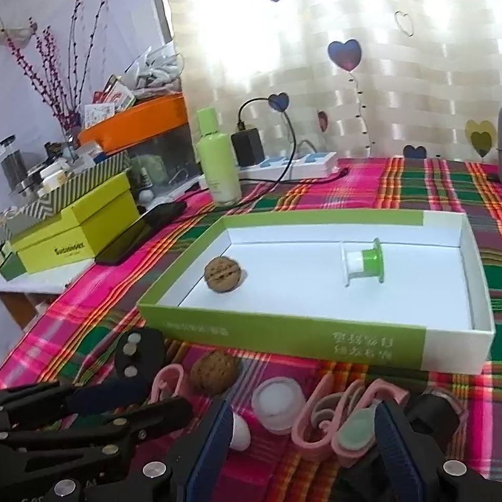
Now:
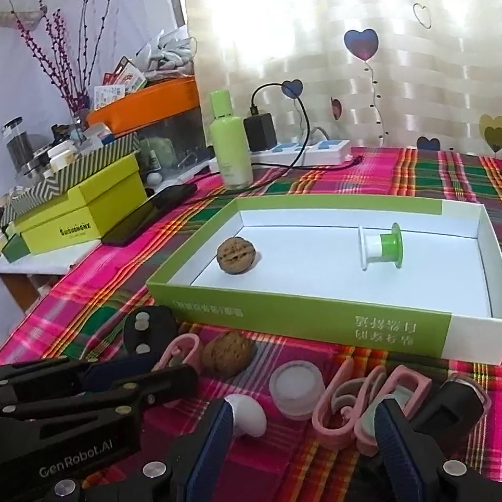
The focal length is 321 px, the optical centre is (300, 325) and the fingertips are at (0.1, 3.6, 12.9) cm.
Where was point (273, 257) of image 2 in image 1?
[259, 275]
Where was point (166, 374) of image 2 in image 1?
[158, 408]
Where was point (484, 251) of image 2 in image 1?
[466, 260]
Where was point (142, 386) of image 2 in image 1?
[132, 421]
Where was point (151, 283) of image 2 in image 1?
[141, 304]
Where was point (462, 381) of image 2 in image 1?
[438, 393]
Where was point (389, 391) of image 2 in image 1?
[366, 405]
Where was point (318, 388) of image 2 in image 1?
[297, 404]
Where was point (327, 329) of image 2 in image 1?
[308, 345]
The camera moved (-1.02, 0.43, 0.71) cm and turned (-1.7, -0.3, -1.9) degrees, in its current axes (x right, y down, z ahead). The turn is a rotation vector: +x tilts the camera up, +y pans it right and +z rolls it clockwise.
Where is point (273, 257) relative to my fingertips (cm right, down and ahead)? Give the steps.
In image 1: (259, 275)
Lens distortion: small
Corrected for the turn = (259, 275) rotated by (1.7, 0.3, 1.9) degrees = (262, 264)
Parallax in x = 262 - 273 = -11 px
Pixels from centre = 262 - 300 = -38 px
Depth = (focal length * move right - pixels from centre * move ahead) / parallax = (321 * (-1.02) - (-38) * 0.71) / (-11) = (-327.42 - (-26.98)) / (-11) = -300.44 / (-11) = 27.3 cm
Right of the camera = (x - centre x) * depth / focal length = (273 - 300) * 27.3 / 321 = -2.3 cm
Down from the camera = (y - centre y) * depth / focal length = (257 - 325) * 27.3 / 321 = -5.8 cm
Offset = (right, down, depth) - fingertips = (-2.3, -5.8, 27.3) - (0.1, 3.6, 12.9) = (-2.4, -9.4, 14.4) cm
Between the fingers? no
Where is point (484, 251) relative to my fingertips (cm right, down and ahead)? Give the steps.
In image 1: (466, 260)
Lens distortion: too large to triangulate
Depth by eye ≈ 22.1 cm
Right of the camera ≈ 14.6 cm
Down from the camera ≈ -5.9 cm
Offset = (right, down, depth) - fingertips = (14.6, -5.9, 22.1) - (0.1, 3.6, 12.9) = (14.5, -9.5, 9.2) cm
Between the fingers? no
